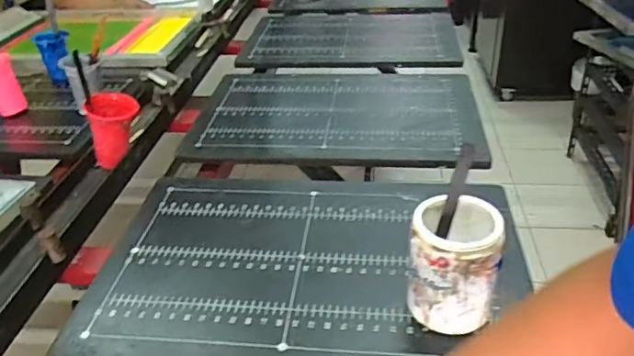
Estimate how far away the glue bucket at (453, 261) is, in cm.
64.0
